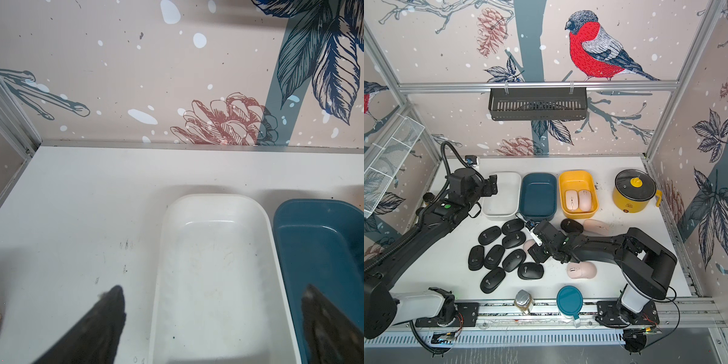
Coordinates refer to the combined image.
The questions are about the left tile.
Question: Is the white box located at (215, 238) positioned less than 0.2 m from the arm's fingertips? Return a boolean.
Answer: False

